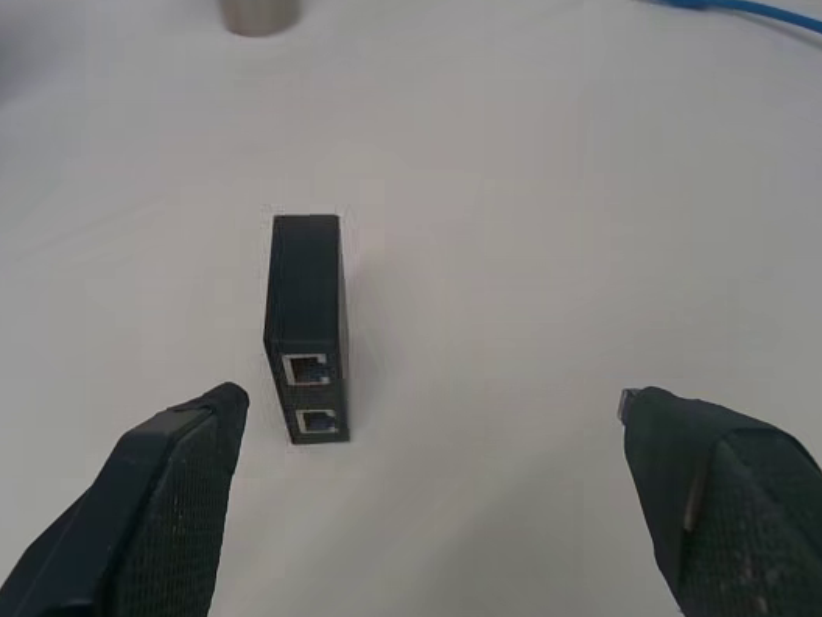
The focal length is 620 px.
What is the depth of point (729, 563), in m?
0.07
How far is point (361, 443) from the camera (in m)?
0.19
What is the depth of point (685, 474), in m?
0.08
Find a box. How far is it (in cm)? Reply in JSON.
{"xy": [305, 324], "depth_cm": 15.9}
